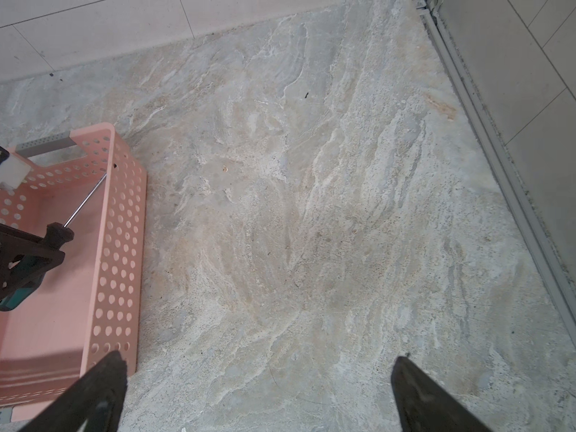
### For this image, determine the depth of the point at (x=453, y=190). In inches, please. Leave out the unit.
12.1

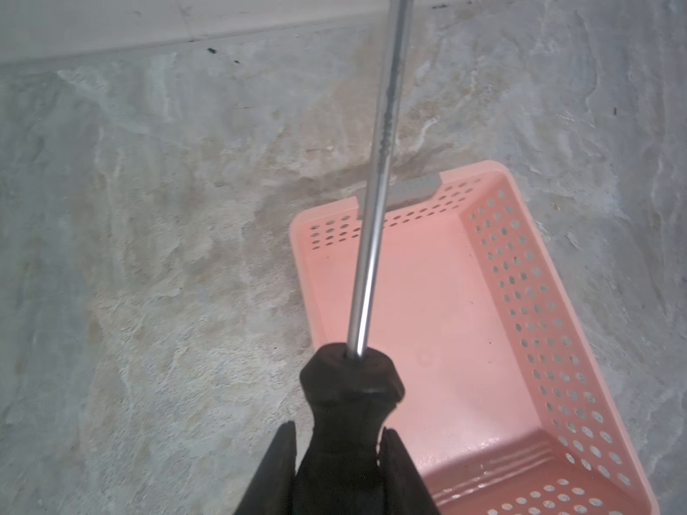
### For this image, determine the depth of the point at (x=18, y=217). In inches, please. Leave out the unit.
12.2

